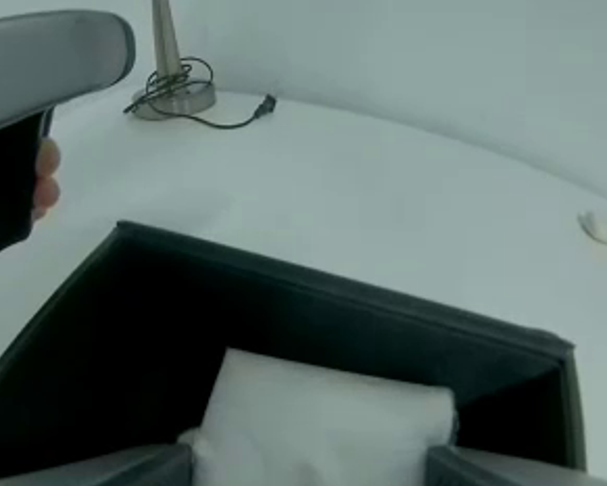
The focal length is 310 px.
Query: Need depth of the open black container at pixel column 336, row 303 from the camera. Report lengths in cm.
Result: 11.3 cm.
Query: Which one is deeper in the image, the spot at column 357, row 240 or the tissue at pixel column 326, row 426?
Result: The spot at column 357, row 240.
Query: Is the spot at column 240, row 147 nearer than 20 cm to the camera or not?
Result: No.
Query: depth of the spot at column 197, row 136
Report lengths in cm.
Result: 44.3 cm.
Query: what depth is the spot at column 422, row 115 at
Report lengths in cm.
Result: 49.4 cm.
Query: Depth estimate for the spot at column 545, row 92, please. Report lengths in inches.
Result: 14.9 in.
